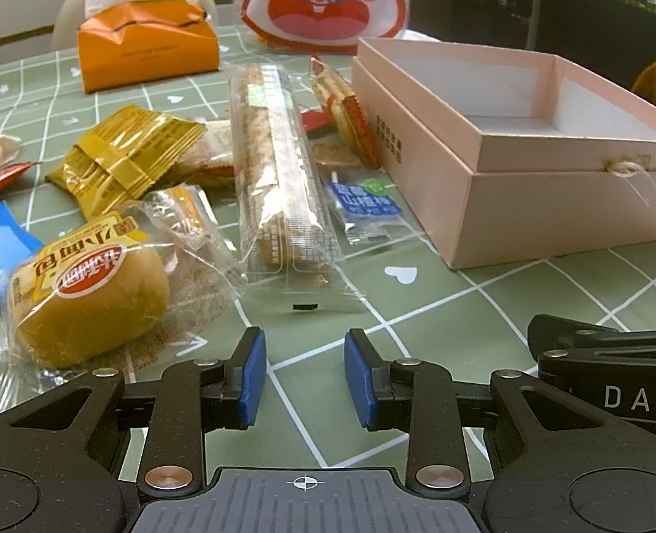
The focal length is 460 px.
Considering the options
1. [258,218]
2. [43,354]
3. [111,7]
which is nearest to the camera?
[43,354]

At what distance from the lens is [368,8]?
19.47 inches

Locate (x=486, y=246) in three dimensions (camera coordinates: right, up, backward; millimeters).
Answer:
(75, 9, -211)

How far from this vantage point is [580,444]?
0.066 m

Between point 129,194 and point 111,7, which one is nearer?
point 129,194

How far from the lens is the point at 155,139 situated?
0.797 ft

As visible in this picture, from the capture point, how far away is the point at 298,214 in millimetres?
193

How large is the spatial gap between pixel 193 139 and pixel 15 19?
120.7 cm

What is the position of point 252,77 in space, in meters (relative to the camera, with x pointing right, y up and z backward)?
(-0.046, 0.116, -0.264)

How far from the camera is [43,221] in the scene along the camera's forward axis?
0.770 ft

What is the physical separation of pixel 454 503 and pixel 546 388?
4.2 cm

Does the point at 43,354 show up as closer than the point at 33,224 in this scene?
Yes

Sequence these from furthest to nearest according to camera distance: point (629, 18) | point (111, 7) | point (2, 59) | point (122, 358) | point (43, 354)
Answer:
point (629, 18) > point (2, 59) > point (111, 7) > point (122, 358) > point (43, 354)

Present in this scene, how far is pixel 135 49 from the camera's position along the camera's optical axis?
41.3 cm

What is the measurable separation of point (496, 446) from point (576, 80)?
37.1 centimetres

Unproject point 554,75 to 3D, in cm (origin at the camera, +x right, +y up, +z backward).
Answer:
(21.4, 17.2, -36.5)

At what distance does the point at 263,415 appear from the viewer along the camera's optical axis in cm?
15.3

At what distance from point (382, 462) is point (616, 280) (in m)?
0.163

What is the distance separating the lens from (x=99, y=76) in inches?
16.27

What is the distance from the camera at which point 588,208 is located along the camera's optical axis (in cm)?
21.1

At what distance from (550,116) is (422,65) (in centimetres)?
14.4

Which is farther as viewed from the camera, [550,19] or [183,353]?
[550,19]

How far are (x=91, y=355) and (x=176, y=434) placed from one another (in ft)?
0.348
